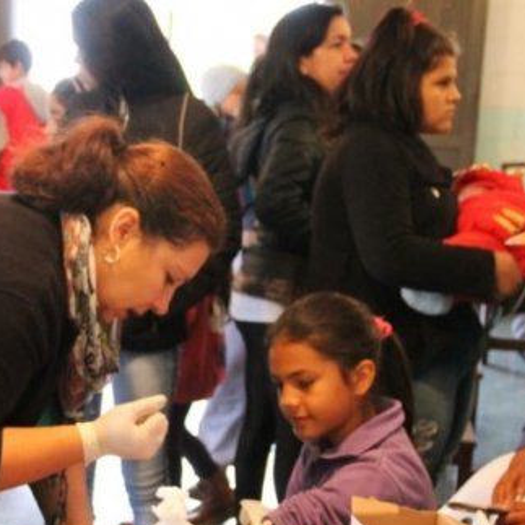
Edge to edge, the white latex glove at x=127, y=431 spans 0.08 m.
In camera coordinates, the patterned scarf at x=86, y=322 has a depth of 2.57 m.
